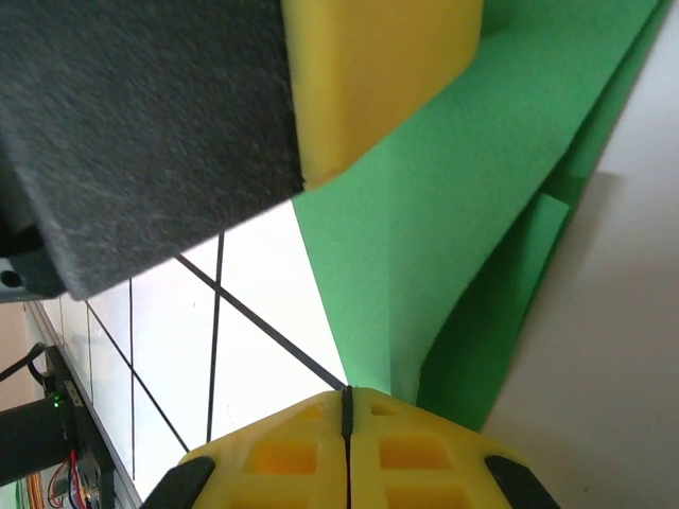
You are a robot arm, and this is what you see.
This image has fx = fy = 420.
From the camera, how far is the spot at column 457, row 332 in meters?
0.09
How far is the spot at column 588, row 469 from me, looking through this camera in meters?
0.07
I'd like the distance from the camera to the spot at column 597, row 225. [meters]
0.07
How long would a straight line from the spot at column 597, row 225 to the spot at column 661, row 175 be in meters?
0.01
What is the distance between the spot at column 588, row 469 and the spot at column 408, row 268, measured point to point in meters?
0.05
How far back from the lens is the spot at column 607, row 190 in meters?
0.07
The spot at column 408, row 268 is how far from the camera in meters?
0.10
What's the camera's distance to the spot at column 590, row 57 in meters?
0.06
